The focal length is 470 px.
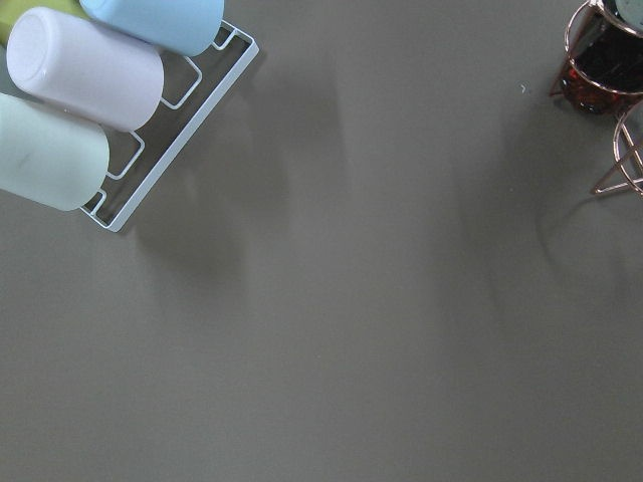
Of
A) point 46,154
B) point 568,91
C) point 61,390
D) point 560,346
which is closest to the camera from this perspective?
point 46,154

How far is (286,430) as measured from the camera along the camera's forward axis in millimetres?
370

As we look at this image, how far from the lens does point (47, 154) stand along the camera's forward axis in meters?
0.319

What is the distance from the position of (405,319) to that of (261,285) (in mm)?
124

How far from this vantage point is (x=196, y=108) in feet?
1.481

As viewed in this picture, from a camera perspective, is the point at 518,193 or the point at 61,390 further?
the point at 61,390

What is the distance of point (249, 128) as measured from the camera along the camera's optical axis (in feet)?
1.438

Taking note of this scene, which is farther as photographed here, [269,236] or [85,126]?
[269,236]

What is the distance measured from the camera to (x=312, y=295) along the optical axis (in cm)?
39.0

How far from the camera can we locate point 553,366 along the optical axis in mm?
341

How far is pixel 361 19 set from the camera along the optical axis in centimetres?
44.0

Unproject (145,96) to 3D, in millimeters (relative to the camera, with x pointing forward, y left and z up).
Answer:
(352, 133, 111)

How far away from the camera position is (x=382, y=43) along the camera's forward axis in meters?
0.429

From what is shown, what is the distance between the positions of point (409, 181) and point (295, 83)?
0.476 feet

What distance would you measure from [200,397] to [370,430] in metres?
0.143

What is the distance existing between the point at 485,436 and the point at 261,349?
0.602 ft

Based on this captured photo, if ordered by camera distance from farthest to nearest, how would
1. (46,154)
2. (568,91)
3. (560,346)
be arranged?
(568,91) > (560,346) > (46,154)

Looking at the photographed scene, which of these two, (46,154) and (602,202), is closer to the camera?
(46,154)

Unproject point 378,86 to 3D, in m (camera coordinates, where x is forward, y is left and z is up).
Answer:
(0.420, -0.051, 0.141)

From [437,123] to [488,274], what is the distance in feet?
0.447

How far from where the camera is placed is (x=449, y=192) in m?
0.385

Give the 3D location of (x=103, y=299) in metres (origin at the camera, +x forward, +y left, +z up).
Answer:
(0.430, 0.201, -0.052)

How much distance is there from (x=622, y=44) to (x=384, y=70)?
18.9 cm
